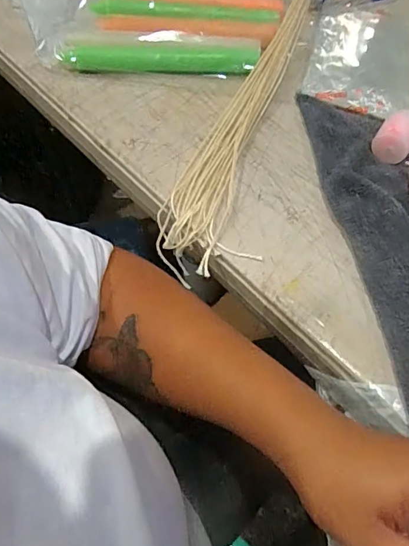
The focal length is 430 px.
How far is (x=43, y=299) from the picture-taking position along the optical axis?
0.249m

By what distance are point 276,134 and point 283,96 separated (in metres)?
0.052

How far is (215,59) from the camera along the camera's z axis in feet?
1.441

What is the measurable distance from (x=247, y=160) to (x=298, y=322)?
0.526 feet

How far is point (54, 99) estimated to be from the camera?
1.409 ft

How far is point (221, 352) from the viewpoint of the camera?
0.974ft

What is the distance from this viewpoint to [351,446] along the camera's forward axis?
9.47 inches

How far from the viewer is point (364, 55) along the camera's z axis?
450 millimetres

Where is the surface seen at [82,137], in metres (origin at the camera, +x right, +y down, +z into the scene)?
(-0.122, -0.137, 0.433)

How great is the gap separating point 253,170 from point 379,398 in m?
0.220

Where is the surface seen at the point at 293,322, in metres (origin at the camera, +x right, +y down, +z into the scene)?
(0.071, 0.039, 0.339)

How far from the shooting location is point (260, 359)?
11.42 inches

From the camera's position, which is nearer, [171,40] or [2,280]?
[2,280]

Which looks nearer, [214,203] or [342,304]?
[342,304]

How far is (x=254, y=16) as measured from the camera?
0.457 m

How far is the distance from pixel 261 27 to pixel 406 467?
43.3 cm

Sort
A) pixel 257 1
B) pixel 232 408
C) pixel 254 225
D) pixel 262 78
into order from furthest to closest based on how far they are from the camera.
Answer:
1. pixel 257 1
2. pixel 262 78
3. pixel 254 225
4. pixel 232 408

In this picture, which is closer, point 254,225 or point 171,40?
point 254,225

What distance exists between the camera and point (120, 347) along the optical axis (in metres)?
0.304

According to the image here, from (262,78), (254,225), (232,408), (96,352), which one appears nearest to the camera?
(232,408)

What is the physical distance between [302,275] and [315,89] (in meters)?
0.204

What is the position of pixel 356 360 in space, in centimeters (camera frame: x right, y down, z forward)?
(11.5, 6.5, 32.3)

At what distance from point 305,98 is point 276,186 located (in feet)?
0.377
